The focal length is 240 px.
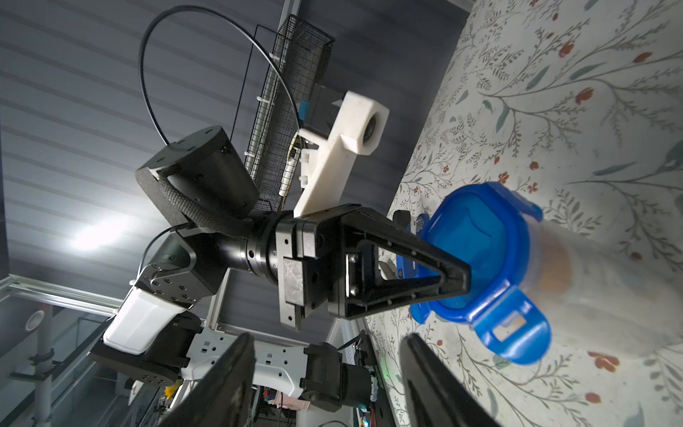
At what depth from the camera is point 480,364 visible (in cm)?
27.5

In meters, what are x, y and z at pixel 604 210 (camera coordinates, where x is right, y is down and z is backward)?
(0.239, 0.001, -0.208)

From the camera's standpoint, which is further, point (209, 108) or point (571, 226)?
point (209, 108)

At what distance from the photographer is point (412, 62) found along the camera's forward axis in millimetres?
589

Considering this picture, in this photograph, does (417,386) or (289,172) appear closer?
(417,386)

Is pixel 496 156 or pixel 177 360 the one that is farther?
pixel 177 360

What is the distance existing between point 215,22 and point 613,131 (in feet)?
2.219

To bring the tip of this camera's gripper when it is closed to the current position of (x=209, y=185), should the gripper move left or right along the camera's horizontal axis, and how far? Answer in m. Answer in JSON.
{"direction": "left", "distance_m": 0.083}

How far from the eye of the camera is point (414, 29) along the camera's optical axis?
569mm

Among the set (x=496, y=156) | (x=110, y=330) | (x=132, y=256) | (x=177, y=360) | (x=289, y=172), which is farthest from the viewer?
(x=132, y=256)

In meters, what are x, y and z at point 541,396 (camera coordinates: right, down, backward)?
(0.189, 0.156, -0.213)

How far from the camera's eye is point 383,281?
6.55 inches

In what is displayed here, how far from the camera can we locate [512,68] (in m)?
0.353

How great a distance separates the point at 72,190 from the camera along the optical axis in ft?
1.958

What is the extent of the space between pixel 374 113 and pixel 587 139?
24.6cm

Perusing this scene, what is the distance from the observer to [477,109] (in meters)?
0.400

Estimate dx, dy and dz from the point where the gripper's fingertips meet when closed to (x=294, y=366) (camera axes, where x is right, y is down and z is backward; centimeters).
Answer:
(-6.3, 20.3, -32.0)

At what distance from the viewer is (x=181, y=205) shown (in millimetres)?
152

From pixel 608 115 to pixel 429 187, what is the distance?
0.262 metres

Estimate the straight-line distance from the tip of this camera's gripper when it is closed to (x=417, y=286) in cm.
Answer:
7.2

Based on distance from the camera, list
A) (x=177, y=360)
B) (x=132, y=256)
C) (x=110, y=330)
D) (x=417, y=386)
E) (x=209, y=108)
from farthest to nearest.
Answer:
(x=132, y=256)
(x=209, y=108)
(x=177, y=360)
(x=110, y=330)
(x=417, y=386)

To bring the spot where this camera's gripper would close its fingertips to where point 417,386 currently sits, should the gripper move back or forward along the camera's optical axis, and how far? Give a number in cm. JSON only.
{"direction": "back", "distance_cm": 2.9}

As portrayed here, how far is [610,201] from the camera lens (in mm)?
206

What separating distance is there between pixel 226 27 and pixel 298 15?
0.163 m

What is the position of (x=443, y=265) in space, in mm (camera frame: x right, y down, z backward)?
(65, 30, -138)

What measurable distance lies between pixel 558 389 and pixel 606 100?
251 millimetres

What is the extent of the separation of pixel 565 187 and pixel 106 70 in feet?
2.758
